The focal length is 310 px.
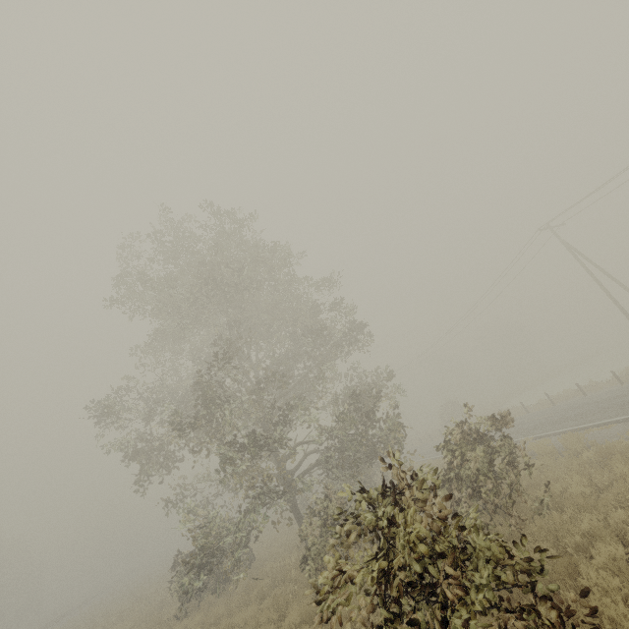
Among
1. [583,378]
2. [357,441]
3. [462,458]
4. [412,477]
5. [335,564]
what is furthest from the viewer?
[583,378]

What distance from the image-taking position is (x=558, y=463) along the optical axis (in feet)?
37.3

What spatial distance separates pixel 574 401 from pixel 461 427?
55.4ft

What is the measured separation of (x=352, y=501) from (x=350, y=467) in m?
8.79

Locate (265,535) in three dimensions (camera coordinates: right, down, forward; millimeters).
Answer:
(-4010, 18186, 25922)

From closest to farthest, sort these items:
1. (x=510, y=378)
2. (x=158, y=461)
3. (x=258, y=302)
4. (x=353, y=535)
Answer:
(x=353, y=535), (x=158, y=461), (x=258, y=302), (x=510, y=378)

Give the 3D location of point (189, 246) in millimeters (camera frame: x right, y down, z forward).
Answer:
(-7415, -4042, 18609)

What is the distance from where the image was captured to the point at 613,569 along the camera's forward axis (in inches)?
207

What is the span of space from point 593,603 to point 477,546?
251 centimetres

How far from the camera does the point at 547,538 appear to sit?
6949 millimetres

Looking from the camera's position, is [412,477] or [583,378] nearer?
[412,477]

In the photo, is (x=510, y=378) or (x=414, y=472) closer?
(x=414, y=472)

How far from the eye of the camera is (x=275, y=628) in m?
8.97

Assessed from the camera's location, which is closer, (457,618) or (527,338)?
(457,618)

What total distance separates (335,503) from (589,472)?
789cm

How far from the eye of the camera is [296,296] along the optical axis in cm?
2033

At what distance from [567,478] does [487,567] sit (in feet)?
28.7
